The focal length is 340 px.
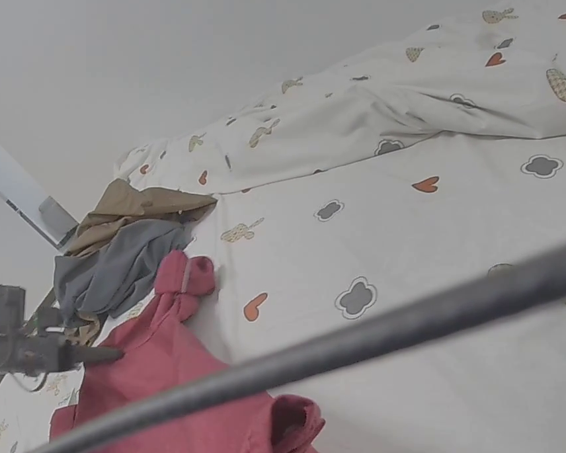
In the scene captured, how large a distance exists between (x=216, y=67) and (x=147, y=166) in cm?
43.2

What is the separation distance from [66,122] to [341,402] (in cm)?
186.3

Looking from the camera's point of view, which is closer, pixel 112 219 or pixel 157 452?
pixel 157 452

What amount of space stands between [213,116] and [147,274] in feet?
2.666

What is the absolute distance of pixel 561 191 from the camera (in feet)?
1.000

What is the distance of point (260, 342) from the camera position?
36.3cm

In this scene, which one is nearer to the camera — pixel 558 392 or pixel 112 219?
pixel 558 392

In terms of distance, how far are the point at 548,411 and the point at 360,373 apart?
14.9cm

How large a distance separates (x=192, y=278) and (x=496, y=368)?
1.303 ft

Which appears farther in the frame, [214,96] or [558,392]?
[214,96]

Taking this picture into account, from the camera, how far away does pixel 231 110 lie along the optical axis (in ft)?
4.057

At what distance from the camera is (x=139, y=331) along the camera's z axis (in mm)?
450

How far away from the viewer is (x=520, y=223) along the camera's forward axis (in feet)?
0.994

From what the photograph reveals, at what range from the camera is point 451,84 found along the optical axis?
47.2 centimetres

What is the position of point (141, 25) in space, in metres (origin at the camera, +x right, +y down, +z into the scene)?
(-0.473, -0.726, 1.114)

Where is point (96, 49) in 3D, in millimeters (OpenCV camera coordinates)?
(-710, -740, 1239)

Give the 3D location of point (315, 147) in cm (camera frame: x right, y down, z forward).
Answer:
(5.9, -14.6, 64.4)

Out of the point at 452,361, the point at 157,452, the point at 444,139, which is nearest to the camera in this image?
the point at 452,361

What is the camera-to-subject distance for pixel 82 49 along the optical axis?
125.6 cm

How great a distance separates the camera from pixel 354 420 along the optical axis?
0.770ft

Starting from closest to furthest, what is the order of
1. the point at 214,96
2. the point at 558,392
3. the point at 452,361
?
the point at 558,392 < the point at 452,361 < the point at 214,96

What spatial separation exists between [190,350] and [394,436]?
24.1cm

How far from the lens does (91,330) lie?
64.1cm
